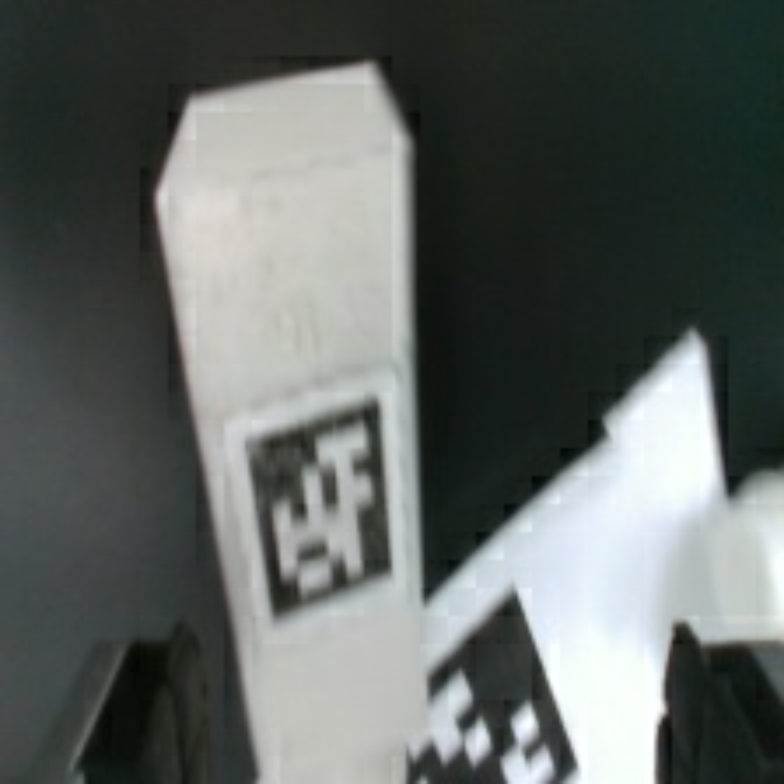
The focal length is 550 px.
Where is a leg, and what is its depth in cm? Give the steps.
Location: (299, 351)
Edges: (199, 427), (416, 422)
Apparent size = sqrt((416 - 199)^2 + (427 - 422)^2) = 217 px
Physical size ≈ 3.1 cm
Distance = focal length * physical size / apparent size = 550 * 3.1 / 217 = 7.9 cm
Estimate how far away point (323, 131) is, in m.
0.078
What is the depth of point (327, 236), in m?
0.073
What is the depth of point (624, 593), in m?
0.145
